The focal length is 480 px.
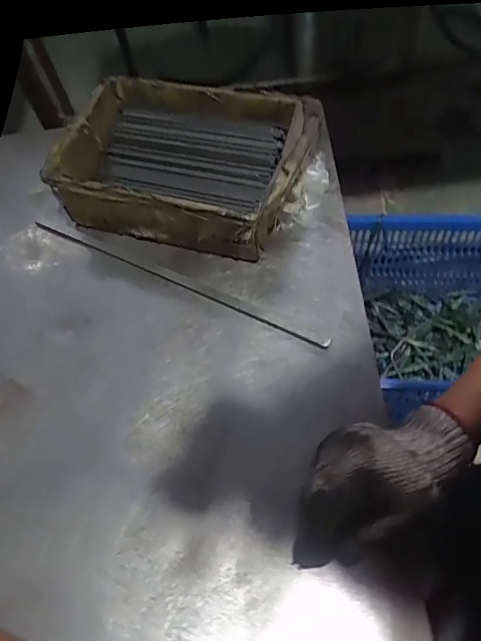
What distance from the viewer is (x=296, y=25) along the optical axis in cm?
164.0

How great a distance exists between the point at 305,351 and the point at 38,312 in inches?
10.87

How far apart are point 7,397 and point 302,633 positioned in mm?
322

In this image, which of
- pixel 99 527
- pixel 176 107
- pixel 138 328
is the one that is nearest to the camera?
pixel 99 527

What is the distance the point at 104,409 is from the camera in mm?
437

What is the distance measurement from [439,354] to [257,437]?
0.824 metres

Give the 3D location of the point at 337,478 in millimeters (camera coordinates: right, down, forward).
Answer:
(66, 108, 330)

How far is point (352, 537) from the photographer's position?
32.4cm

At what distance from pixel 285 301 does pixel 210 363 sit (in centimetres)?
9.5

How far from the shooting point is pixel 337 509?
327 mm

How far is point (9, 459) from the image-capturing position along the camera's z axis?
0.416m

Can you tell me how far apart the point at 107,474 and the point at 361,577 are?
216 millimetres

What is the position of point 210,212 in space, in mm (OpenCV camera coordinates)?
(-28, -101, 447)

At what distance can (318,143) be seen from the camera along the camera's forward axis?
53.7 centimetres

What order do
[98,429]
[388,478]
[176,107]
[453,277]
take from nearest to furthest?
[388,478] < [98,429] < [176,107] < [453,277]

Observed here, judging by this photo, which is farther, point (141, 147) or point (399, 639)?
point (141, 147)

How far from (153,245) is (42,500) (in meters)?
0.272

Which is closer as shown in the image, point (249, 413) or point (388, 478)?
point (388, 478)

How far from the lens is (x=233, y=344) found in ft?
1.513

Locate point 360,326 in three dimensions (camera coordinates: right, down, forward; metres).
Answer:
(0.115, 0.006, 0.461)

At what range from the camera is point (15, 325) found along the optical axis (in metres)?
0.489

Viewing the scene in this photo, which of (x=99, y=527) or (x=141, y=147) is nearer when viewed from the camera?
(x=99, y=527)

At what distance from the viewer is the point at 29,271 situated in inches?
20.92
